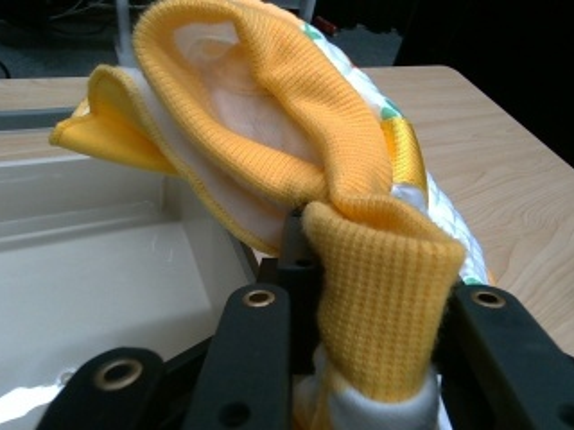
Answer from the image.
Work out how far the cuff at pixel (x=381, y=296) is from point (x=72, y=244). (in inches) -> 10.6 inches.
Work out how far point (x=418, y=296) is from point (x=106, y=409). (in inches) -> 2.0 inches.
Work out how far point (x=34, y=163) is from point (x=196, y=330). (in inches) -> 5.8 inches.
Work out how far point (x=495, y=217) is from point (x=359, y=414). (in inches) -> 15.8 inches.
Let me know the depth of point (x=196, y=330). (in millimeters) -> 259 millimeters.
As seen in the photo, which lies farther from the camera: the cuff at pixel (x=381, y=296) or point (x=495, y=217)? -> Point (x=495, y=217).
